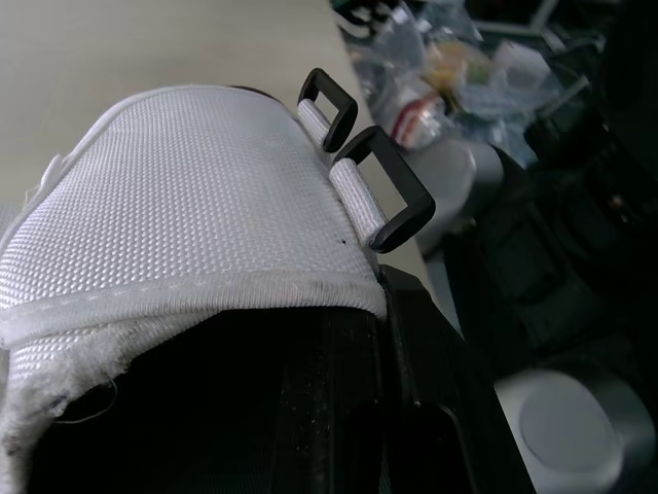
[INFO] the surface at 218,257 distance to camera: 6.7 centimetres
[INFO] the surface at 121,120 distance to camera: 10.9 centimetres
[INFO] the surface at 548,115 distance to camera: 51.7 centimetres
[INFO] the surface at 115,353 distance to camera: 6.0 centimetres
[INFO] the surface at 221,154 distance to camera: 9.5 centimetres
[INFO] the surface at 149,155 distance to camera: 9.5 centimetres
